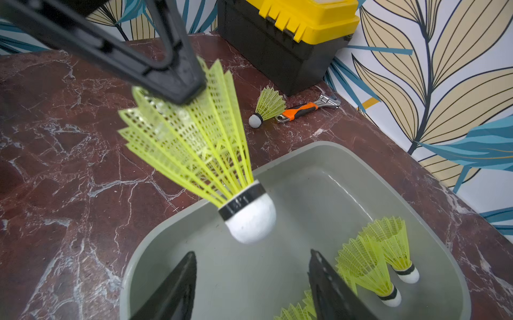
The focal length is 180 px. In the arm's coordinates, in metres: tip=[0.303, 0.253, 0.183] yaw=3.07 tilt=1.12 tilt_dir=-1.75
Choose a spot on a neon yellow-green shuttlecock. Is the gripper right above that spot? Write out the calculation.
Neon yellow-green shuttlecock: at (385, 230)
Going straight down, the gripper lands at: (225, 285)
Gap right in the picture ≈ 0.242 m
Gap up in the picture ≈ 0.069 m
Picture right, in the arm's axes = (cos(yaw), sin(yaw)) = (cos(3.07), sin(3.07)) = (-0.997, 0.072)
Picture up, in the arm's axes = (-sin(yaw), cos(yaw)) = (-0.072, -0.997)
Move = gap right * picture right + gap up * picture up = 0.242 * (-0.997, 0.072) + 0.069 * (-0.072, -0.997) = (-0.246, -0.051) m
Target = tip + move = (0.303, 0.253) + (-0.246, -0.051) = (0.057, 0.202) m
Length of the move = sqrt((-0.246)^2 + (-0.051)^2) = 0.251 m
Lined up (within 0.02 m)? 0.251 >= 0.02, so no
